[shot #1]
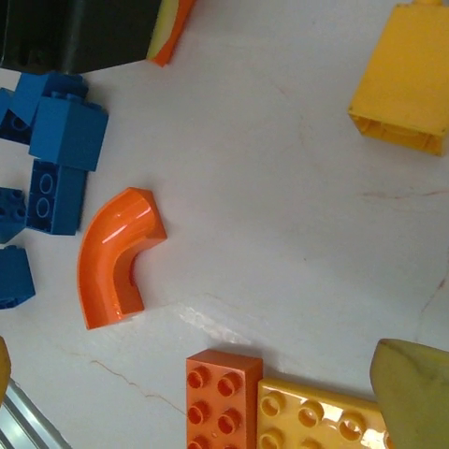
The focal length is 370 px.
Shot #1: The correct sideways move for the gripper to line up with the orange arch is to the left.
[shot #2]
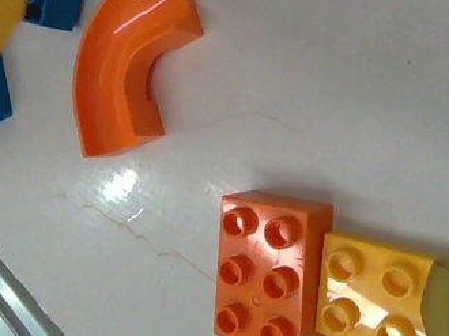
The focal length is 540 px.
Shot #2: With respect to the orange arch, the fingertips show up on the right side of the frame.
